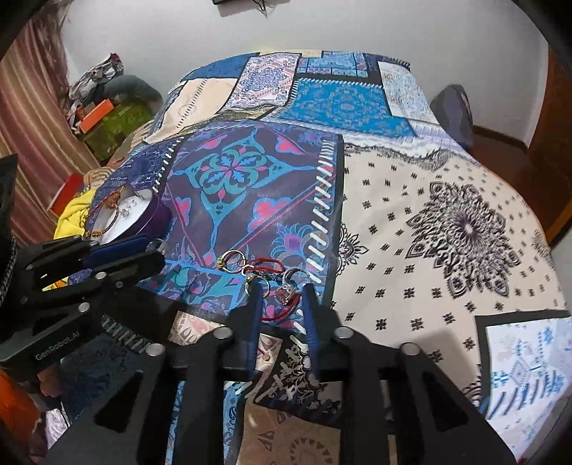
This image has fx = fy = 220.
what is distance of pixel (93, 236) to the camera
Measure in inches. 7.1 inches
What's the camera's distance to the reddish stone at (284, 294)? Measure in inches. 6.2 inches
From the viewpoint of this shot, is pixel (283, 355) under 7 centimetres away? no
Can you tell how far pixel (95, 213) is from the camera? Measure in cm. 24.2 centimetres
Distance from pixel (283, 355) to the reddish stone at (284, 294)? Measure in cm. 4.5 centimetres
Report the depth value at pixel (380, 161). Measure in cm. 18.4 centimetres
